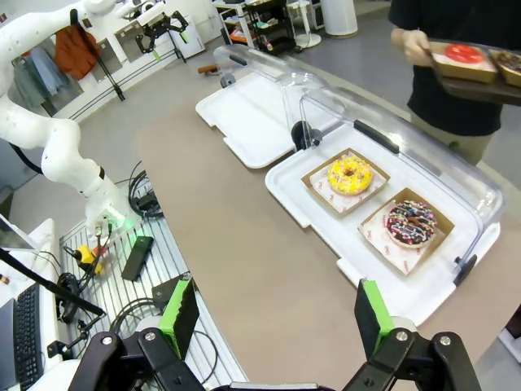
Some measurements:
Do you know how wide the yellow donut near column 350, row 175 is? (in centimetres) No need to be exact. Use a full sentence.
The width of the yellow donut near column 350, row 175 is 9 centimetres.

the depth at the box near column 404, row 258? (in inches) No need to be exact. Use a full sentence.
The camera is separated from the box near column 404, row 258 by 19 inches.

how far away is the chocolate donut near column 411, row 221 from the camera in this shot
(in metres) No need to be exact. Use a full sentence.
The camera sees the chocolate donut near column 411, row 221 at a depth of 0.48 metres.

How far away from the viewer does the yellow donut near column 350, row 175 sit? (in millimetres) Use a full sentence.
The estimated depth of the yellow donut near column 350, row 175 from the camera is 604 millimetres.

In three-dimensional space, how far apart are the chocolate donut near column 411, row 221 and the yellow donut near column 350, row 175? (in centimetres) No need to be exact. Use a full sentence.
The chocolate donut near column 411, row 221 and the yellow donut near column 350, row 175 are 17 centimetres apart.

